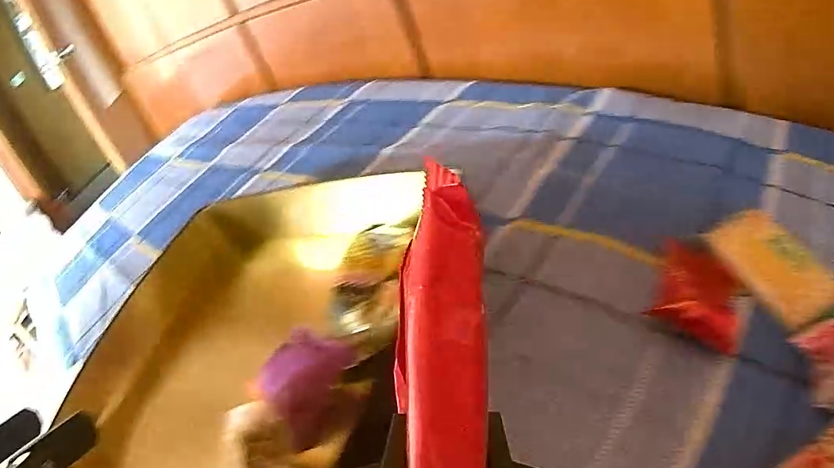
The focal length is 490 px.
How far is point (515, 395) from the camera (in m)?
0.25
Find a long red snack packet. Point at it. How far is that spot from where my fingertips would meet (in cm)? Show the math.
Where the fingertips would meet: pixel (449, 430), depth ≈ 12.9 cm
Long red snack packet: pixel (439, 371), depth ≈ 8.8 cm
Ahead = object depth − fingertip depth = 8.8 − 12.9 = -4.1 cm
Right of the fingertips ≈ -0.2 cm
Down from the fingertips ≈ -2.3 cm
Straight-line distance = √(ahead² + right² + down²) = √((-4.1)² + (-0.2)² + (-2.3)²) = 4.7 cm
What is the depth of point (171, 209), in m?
0.58
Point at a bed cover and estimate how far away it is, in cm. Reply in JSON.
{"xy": [704, 435], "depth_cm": 20.2}
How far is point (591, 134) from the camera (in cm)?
38.3
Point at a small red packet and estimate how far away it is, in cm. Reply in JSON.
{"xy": [695, 292], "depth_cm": 23.5}
